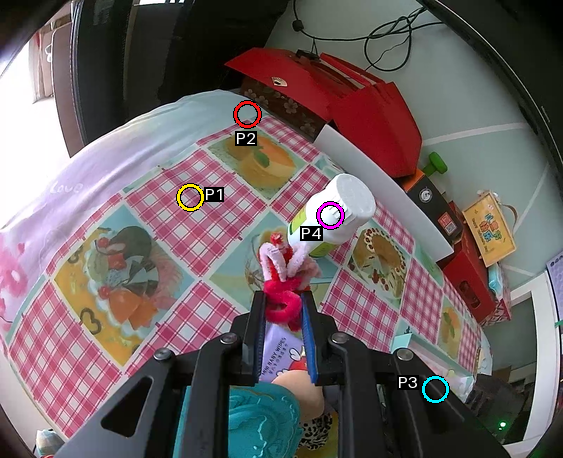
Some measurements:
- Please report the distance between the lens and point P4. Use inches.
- About 7 in.
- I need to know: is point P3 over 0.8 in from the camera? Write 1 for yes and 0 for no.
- 1
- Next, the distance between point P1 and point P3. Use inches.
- roughly 10 in
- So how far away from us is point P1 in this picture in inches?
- It's about 9 in away.
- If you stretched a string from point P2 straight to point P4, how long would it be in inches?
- Best guess: 11 in.
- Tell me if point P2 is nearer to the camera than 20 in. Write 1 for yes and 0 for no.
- 1
